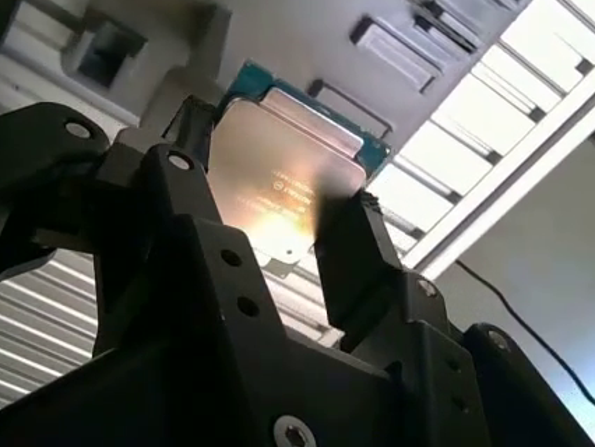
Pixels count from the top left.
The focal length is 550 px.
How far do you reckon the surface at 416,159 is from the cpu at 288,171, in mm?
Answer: 273 mm
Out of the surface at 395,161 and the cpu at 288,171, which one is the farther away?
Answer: the surface at 395,161
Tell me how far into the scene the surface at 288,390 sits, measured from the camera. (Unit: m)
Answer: 0.069 m
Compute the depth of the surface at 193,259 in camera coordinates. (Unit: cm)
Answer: 8.2 cm
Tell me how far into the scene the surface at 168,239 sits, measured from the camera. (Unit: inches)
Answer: 3.5 in
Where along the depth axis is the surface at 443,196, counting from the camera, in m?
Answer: 0.414 m
